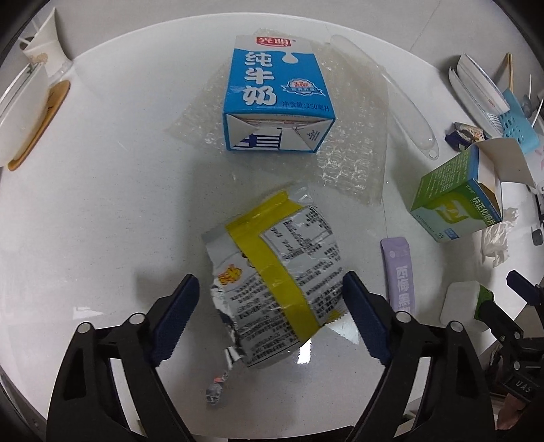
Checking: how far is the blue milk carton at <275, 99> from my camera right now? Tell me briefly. Depth: 104 mm.
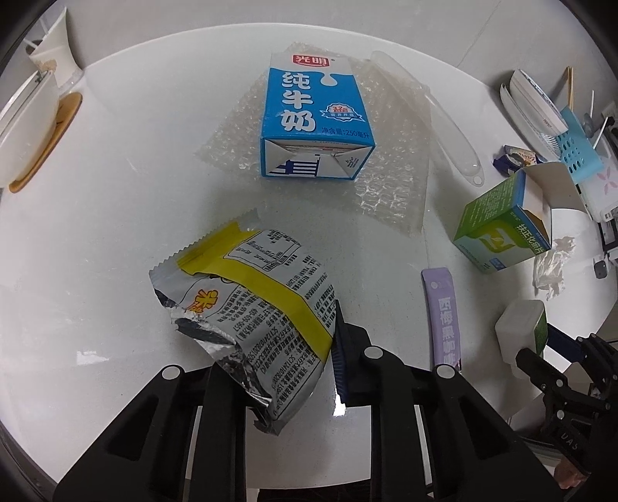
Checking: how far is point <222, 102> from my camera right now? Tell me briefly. Depth: 175 mm.
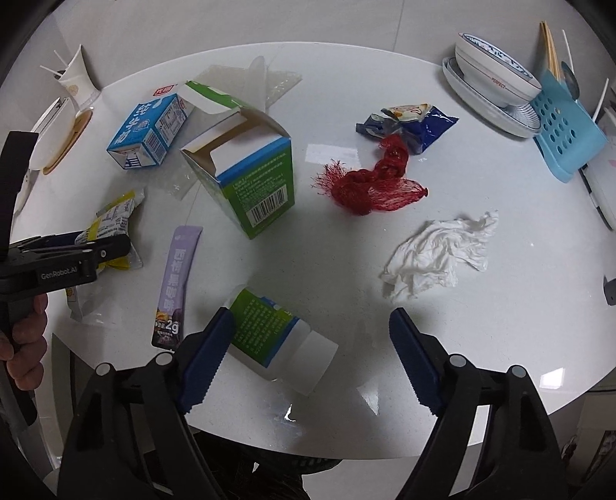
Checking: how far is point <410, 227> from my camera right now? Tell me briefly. Depth: 181 mm.
